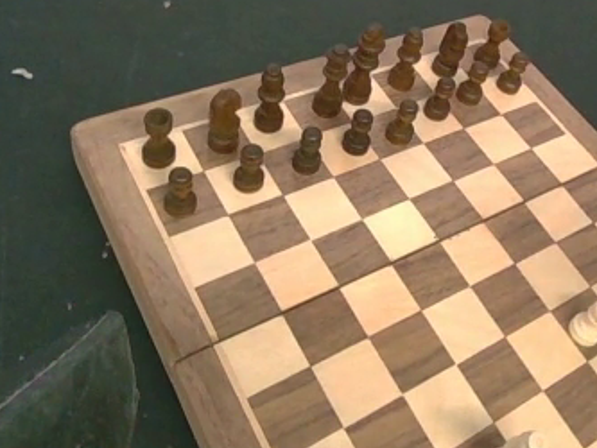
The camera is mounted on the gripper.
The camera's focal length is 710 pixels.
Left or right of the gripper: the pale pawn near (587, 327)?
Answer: Right
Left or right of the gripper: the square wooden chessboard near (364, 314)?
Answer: Left
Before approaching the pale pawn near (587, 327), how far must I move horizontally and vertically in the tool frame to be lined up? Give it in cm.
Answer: 9.7 cm right, 16.7 cm down
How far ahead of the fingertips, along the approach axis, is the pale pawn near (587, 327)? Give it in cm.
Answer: 19.5 cm
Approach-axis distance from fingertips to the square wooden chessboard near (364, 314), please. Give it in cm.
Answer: 18.8 cm
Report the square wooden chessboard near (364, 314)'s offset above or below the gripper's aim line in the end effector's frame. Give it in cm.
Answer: 15.4 cm down
